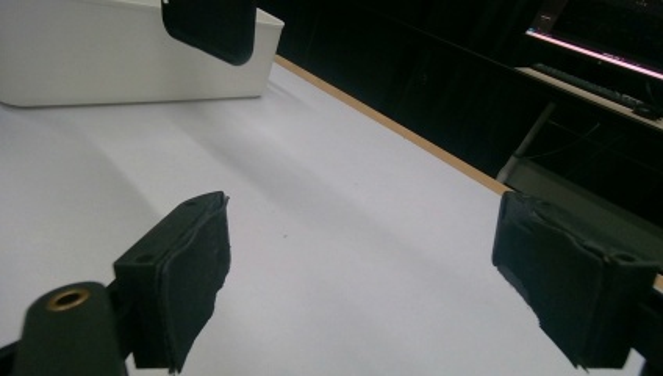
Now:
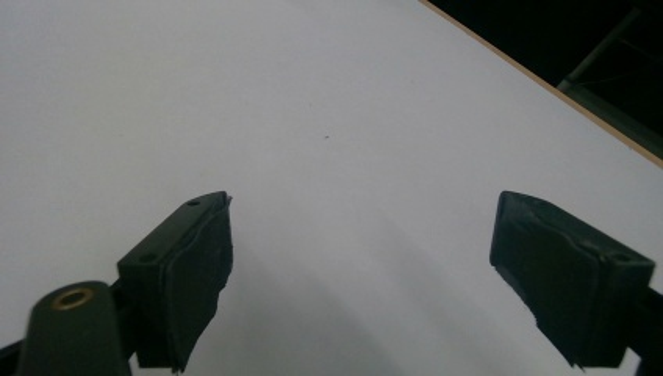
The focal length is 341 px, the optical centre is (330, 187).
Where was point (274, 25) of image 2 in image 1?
[245, 150]
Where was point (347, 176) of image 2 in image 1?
[301, 265]
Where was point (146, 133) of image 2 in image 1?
hidden
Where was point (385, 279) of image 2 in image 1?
[328, 341]
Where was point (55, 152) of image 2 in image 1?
[87, 265]
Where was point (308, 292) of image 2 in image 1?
[270, 354]
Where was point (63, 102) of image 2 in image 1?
[91, 227]
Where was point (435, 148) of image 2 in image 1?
[372, 236]
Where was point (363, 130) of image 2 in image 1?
[314, 228]
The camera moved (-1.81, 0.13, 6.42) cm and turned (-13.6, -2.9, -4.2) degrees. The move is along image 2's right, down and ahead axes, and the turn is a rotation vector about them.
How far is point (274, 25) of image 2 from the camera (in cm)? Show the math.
Same point in image 1: (245, 150)
Lens distortion: small
Without the rotation = (245, 150) rotated by (13.6, 2.9, 4.2) degrees = (265, 59)
Disparity in y = 59 - 25 = 34 px
Pixels from centre = 59 - 187 = -128 px
Depth = (focal length * move down - pixels from centre * move ahead) / disparity = (341 * 0.13 - (-128) * 6.42) / 34 = (44.33 - (-821.76)) / 34 = 866.09 / 34 = 25.5 cm
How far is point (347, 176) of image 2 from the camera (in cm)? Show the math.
Same point in image 1: (301, 265)
Lens distortion: small
Without the rotation = (301, 265) rotated by (13.6, 2.9, 4.2) degrees = (316, 181)
Disparity in x = 316 - 347 = -31 px
Pixels from centre = 316 - 330 = -14 px
Depth = (focal length * move right - pixels from centre * move ahead) / disparity = (341 * (-1.81) - (-14) * 6.42) / (-31) = (-617.21 - (-89.88)) / (-31) = -527.33 / (-31) = 17.0 cm
